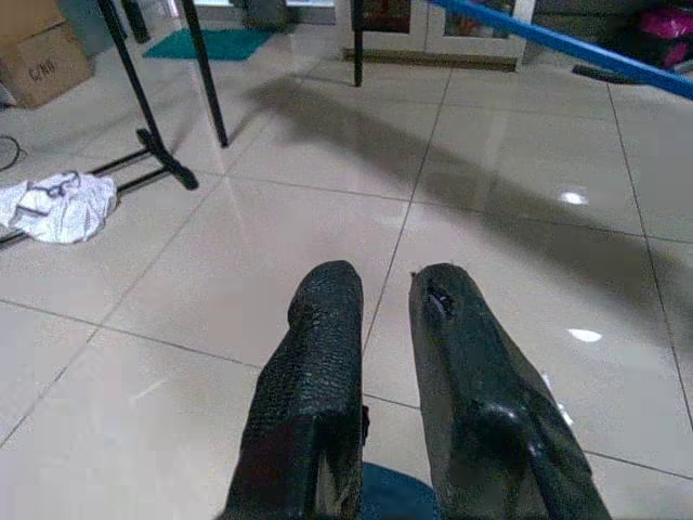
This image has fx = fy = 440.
Q1. I'd like the distance from the camera to the surface at x=342, y=327. Answer in mm. Return JSON.
A1. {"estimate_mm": 70}

Q2. From where the camera stands, is the surface at x=237, y=197 or the surface at x=119, y=368 closer? Return JSON.
A2. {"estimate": "surface at x=119, y=368"}

Q3. Is the surface at x=544, y=271 nearer the camera than the surface at x=646, y=456 is? Return JSON.
A3. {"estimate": false}

Q4. I need to know: is the surface at x=404, y=207 over 600 millimeters from the camera? Return JSON.
A4. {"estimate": true}

Q5. Distance of the surface at x=87, y=465 from the lens (mm)? Return JSON.
A5. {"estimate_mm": 698}

